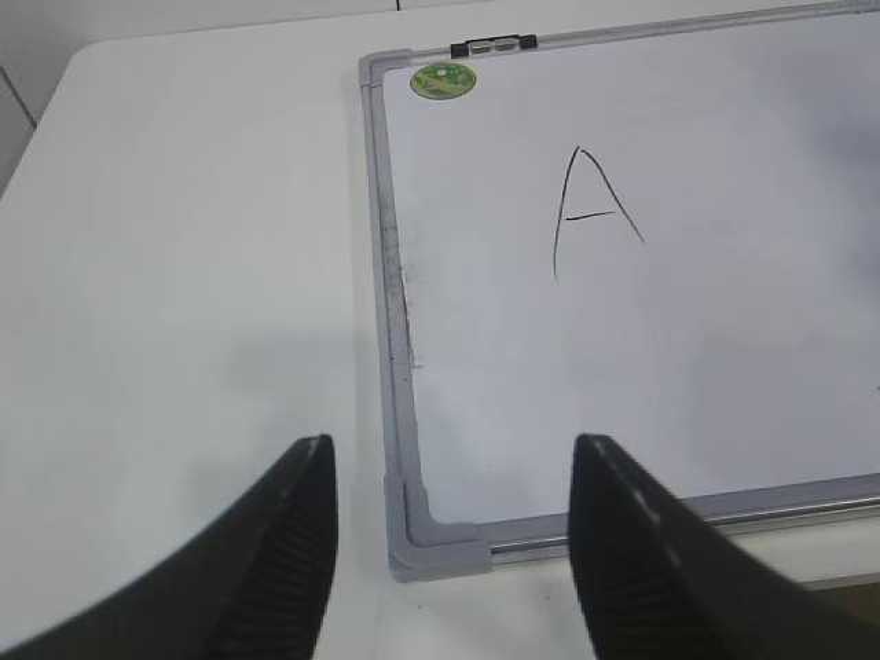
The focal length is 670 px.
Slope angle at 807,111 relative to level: 0°
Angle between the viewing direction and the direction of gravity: 38°
